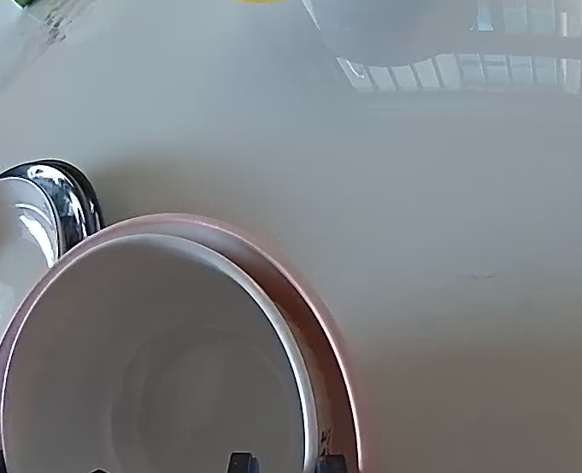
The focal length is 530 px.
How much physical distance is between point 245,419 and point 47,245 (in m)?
0.172

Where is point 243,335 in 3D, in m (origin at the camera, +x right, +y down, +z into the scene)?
(-0.016, 0.033, 0.173)

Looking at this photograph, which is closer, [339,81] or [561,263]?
[561,263]

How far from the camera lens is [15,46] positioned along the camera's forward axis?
0.460 metres

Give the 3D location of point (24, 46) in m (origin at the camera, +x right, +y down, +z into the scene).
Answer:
(-0.255, -0.197, 0.447)

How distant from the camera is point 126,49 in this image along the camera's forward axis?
354 millimetres

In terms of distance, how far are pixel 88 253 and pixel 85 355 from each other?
43mm

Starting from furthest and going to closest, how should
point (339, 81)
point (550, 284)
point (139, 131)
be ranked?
point (139, 131) → point (339, 81) → point (550, 284)

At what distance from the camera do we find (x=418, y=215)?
21.3 cm

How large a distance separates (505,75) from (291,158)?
109mm

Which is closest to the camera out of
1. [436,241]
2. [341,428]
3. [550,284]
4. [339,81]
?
[341,428]

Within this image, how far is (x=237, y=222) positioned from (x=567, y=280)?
14.9cm

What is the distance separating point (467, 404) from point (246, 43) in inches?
9.11

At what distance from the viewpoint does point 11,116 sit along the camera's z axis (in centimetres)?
39.9

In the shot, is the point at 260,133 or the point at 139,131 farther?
the point at 139,131

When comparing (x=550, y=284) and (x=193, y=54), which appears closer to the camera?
(x=550, y=284)

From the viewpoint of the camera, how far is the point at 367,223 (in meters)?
0.222

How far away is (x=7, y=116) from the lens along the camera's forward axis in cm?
40.3

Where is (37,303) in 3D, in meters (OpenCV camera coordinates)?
(-0.084, 0.019, 0.159)

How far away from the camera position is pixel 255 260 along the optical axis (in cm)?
13.7

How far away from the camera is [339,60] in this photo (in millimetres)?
264

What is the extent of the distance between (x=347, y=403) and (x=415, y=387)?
0.073 m

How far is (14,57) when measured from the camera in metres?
0.448
